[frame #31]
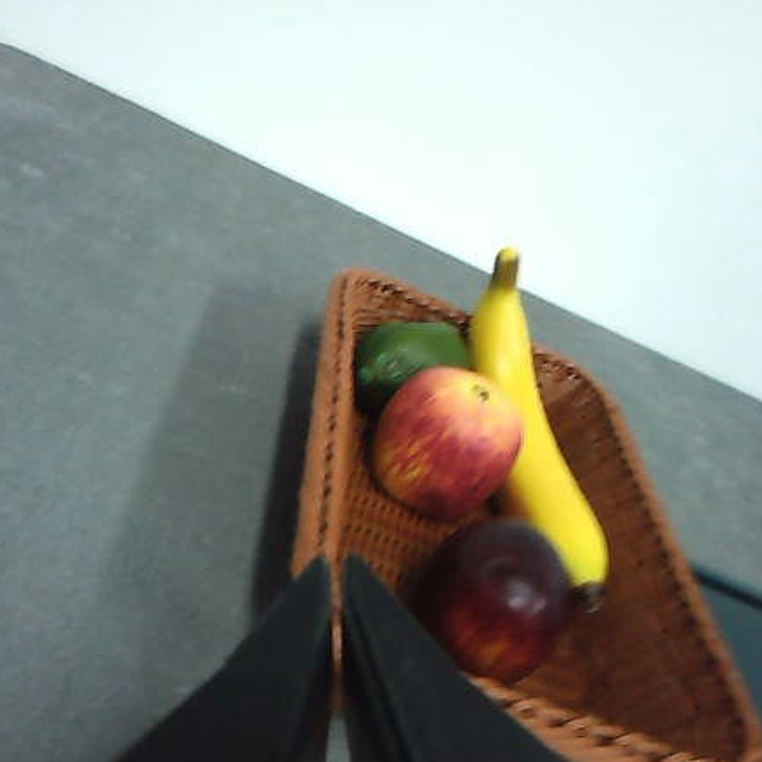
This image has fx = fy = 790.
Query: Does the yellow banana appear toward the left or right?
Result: right
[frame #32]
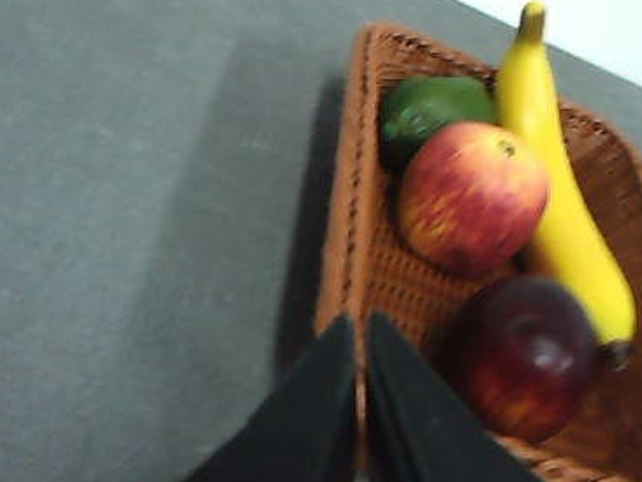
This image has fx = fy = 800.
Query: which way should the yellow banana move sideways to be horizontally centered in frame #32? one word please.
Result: left
